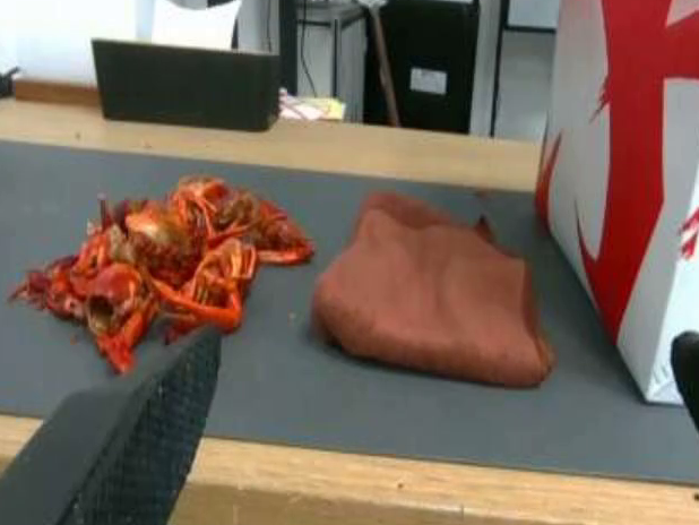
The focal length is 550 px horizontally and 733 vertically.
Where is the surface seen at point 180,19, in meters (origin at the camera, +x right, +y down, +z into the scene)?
(-0.240, -0.260, 0.840)

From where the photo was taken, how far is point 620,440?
0.895 feet

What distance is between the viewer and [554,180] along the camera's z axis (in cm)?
46.1

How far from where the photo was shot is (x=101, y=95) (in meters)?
0.81

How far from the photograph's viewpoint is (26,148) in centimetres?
66.9

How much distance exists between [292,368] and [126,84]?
1.929 ft

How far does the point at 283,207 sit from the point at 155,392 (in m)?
0.46

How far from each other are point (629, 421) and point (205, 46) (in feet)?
2.16

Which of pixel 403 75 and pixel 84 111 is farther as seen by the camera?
pixel 403 75

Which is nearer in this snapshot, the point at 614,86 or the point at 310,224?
the point at 614,86

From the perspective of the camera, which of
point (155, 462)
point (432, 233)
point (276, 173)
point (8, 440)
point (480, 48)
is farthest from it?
point (480, 48)

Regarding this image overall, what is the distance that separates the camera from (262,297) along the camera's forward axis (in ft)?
1.28

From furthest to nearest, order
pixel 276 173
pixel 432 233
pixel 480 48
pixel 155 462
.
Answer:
pixel 480 48, pixel 276 173, pixel 432 233, pixel 155 462

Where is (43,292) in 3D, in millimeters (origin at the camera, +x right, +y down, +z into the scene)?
(-202, 16, 384)

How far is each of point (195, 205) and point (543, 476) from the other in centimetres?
32.1

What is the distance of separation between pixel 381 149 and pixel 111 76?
374 millimetres

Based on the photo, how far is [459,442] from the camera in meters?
0.27

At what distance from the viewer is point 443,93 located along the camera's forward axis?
2831mm

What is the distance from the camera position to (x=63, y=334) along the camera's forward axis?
344 millimetres

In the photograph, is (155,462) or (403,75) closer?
(155,462)

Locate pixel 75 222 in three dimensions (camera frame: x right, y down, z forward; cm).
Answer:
(-23.0, -2.4, 49.0)

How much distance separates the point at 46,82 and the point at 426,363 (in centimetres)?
79.2

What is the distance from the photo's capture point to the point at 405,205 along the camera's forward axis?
19.70 inches
